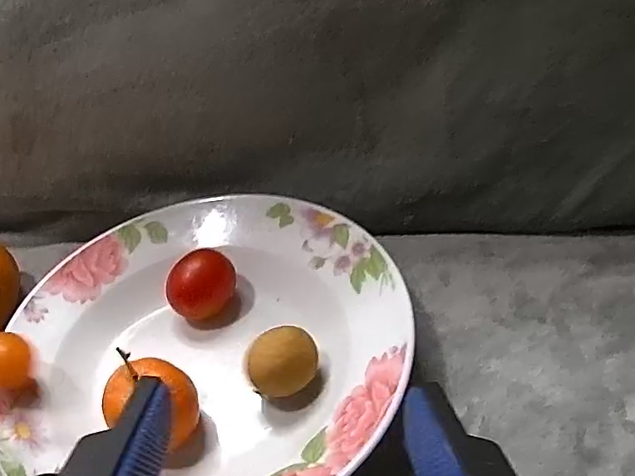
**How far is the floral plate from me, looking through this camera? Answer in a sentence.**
The distance between the lens and the floral plate is 169 millimeters.

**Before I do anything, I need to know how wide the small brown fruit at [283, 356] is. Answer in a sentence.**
A gripper closing on the small brown fruit at [283, 356] needs an opening of about 27 millimeters.

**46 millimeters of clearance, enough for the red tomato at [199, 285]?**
yes

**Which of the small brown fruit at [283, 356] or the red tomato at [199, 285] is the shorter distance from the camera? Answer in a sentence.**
Of the small brown fruit at [283, 356] and the red tomato at [199, 285], the one in front from the camera's view is the small brown fruit.

